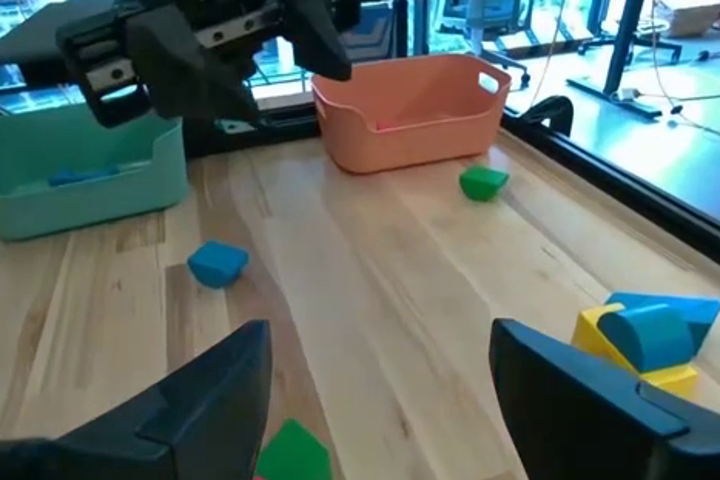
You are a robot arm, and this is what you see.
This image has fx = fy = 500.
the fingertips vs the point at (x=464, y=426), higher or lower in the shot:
Higher.
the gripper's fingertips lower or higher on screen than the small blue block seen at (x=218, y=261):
Lower.
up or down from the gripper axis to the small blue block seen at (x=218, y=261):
Down.
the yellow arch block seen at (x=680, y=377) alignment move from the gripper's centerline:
Right: 16.5 centimeters, then down: 9.4 centimeters.
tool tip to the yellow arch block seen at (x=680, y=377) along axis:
12.3 centimeters.
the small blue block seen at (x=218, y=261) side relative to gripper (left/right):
Left.
